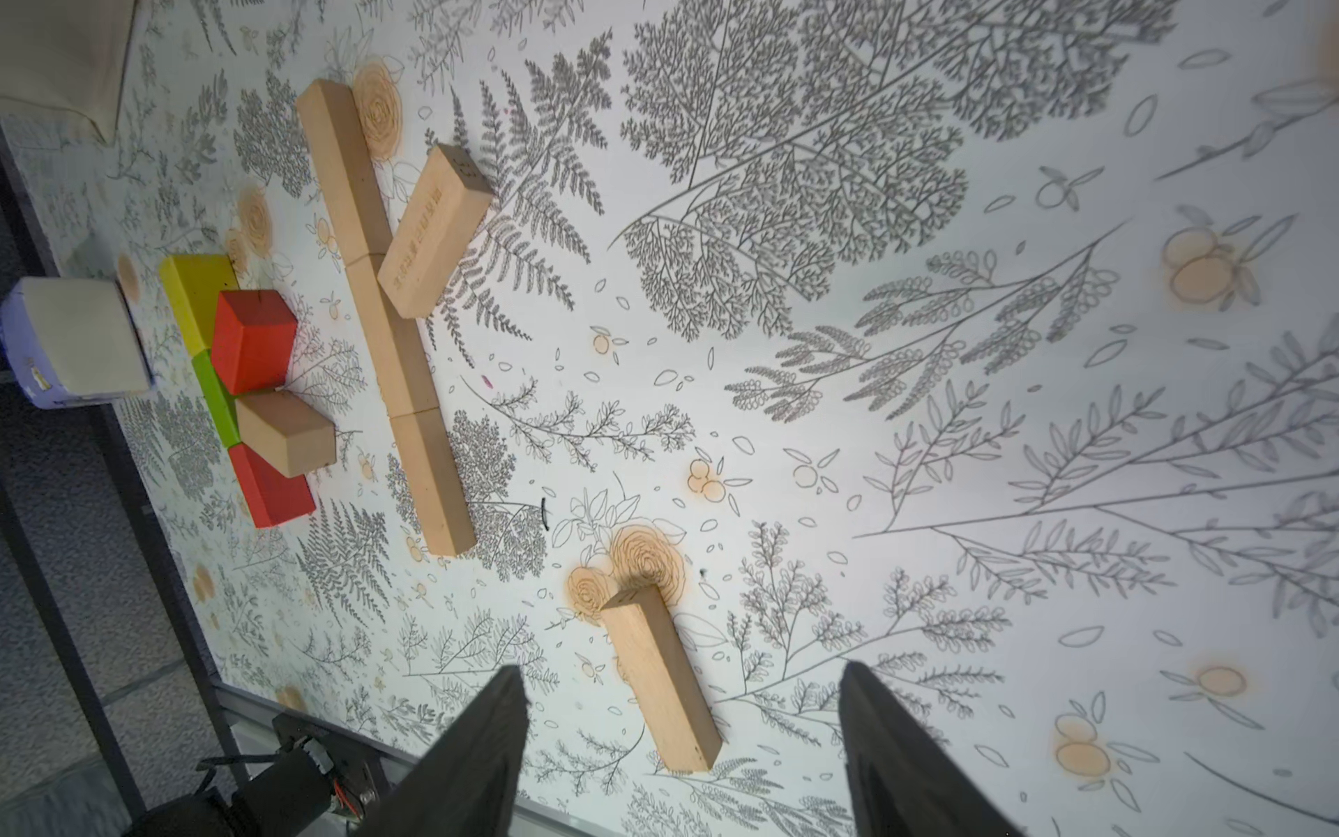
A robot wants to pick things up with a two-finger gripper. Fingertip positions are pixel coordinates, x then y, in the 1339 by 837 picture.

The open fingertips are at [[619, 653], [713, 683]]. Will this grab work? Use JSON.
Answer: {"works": true}

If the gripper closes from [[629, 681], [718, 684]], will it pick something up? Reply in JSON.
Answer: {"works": true}

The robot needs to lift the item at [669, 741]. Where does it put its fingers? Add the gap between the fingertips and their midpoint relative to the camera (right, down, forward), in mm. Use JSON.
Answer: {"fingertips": [[606, 667], [732, 668]], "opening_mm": 71, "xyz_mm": [-5, 104, 213]}

